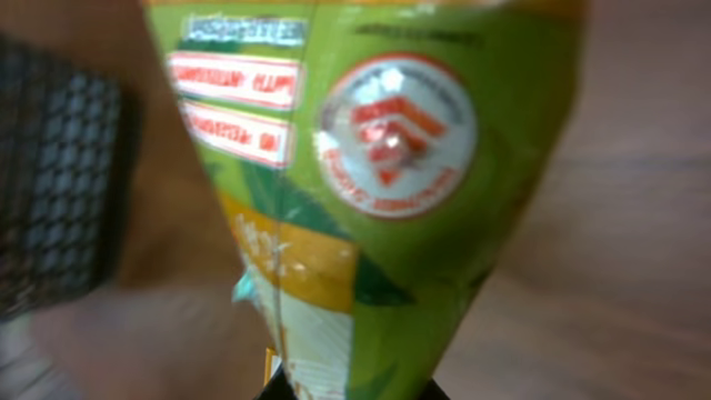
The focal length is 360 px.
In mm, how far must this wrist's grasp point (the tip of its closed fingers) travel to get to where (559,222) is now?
241

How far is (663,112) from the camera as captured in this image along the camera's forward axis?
0.248 m

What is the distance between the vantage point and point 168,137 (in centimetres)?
53.2

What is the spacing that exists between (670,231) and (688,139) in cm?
6.3

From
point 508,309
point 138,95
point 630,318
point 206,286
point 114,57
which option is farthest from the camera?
point 114,57

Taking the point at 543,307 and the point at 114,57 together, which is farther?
the point at 114,57

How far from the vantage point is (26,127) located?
439mm

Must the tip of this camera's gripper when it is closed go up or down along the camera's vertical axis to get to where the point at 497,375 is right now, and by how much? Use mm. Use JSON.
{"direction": "down", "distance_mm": 108}

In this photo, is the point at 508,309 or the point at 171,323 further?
the point at 171,323

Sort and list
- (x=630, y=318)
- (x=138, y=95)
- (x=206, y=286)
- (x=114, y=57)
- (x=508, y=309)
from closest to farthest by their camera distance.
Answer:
(x=630, y=318)
(x=508, y=309)
(x=206, y=286)
(x=138, y=95)
(x=114, y=57)

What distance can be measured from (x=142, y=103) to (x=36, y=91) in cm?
14.4

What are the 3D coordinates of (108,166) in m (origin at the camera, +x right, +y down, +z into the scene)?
(-0.368, -0.049, 0.539)

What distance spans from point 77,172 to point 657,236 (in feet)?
2.134

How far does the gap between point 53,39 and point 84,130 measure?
44.1cm

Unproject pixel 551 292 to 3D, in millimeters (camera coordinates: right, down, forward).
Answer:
(153, 72, 275)

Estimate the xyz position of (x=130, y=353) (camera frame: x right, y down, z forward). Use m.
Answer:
(-0.340, 0.238, 0.547)

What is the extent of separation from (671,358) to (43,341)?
0.949 metres

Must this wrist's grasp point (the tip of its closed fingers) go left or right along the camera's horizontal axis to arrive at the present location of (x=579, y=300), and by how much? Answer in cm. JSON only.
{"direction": "right", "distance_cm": 16.9}

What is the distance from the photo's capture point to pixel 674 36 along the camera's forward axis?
0.248 meters

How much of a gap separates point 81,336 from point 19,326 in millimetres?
266

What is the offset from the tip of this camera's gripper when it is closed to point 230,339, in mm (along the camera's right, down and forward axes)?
(-150, 139, 347)

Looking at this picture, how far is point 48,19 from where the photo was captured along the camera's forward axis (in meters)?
0.778

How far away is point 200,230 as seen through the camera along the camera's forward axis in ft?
1.585

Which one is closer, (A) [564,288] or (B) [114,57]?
(A) [564,288]

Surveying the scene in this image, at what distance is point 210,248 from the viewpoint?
471 millimetres

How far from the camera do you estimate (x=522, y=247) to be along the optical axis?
287 millimetres

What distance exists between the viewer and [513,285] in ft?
0.945
